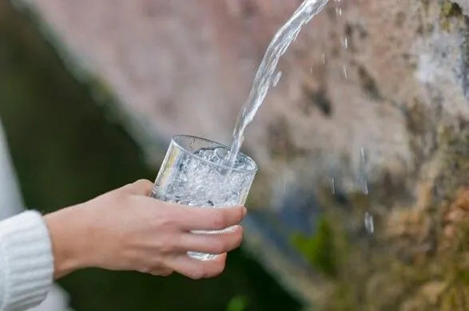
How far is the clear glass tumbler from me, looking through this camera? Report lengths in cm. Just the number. 88.5
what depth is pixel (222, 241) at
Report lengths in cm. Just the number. 86.4
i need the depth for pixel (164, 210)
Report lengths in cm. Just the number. 84.6
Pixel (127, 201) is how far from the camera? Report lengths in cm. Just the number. 86.4
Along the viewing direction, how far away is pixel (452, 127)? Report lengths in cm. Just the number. 98.9
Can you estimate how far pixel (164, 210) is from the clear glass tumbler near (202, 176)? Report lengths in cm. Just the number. 5.4
